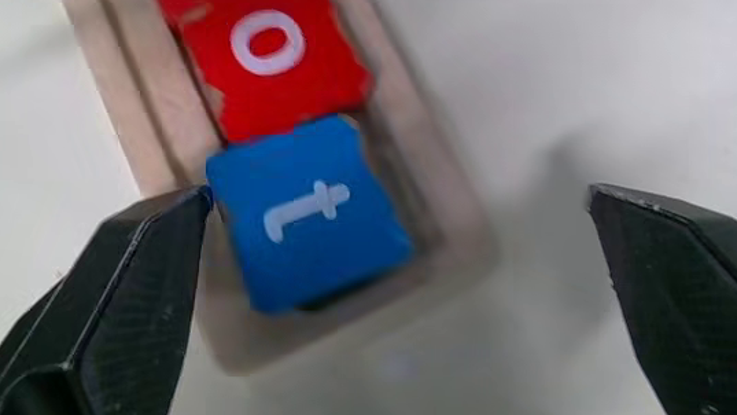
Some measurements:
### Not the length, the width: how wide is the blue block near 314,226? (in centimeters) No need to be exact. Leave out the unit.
3

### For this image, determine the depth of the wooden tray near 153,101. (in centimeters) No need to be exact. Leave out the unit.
12

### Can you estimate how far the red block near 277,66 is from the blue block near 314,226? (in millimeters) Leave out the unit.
38

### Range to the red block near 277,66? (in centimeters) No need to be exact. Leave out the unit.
12

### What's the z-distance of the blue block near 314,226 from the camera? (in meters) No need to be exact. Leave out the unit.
0.10

